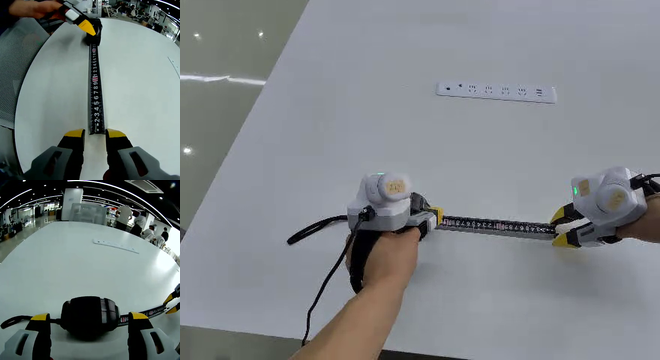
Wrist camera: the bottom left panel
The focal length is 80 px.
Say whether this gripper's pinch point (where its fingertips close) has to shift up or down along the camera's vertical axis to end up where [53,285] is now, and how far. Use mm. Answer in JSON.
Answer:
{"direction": "up", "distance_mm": 29}

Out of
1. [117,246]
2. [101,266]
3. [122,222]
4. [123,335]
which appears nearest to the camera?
[123,335]

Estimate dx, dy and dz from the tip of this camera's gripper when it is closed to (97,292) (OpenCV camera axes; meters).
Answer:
(0.009, -0.012, 0.071)

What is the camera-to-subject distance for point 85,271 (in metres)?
0.227

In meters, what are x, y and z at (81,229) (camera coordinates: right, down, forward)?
(-0.062, -0.290, 0.518)

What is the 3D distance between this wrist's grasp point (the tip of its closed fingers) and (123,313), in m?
0.084

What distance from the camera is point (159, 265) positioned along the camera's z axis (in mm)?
376

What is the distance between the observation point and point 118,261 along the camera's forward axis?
11.51 inches

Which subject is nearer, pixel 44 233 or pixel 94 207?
pixel 44 233

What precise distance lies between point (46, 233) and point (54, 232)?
0.181 feet

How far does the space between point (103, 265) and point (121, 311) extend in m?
0.156

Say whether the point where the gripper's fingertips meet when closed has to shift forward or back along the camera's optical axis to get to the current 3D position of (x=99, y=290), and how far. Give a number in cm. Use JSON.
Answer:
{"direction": "forward", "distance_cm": 7.5}

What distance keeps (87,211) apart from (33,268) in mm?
963

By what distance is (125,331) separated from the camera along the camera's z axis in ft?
0.387

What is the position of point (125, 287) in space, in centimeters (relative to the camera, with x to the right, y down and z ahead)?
(9.9, 4.8, 20.5)

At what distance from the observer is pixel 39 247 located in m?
0.295

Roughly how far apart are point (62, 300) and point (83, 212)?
40.54 inches

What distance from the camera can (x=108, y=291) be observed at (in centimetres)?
18.8

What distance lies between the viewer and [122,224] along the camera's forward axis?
83.55 inches

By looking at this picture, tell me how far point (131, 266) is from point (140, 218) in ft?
9.382

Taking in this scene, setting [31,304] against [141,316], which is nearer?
[141,316]

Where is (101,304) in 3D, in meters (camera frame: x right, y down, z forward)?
(0.011, 0.036, 0.076)

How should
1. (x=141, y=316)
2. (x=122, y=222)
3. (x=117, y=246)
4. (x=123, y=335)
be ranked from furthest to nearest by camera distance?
(x=122, y=222)
(x=117, y=246)
(x=123, y=335)
(x=141, y=316)

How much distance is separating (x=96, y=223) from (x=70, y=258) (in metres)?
0.859

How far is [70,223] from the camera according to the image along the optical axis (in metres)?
0.670

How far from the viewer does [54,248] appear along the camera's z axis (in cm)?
29.2

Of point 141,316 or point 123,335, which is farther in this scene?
point 123,335
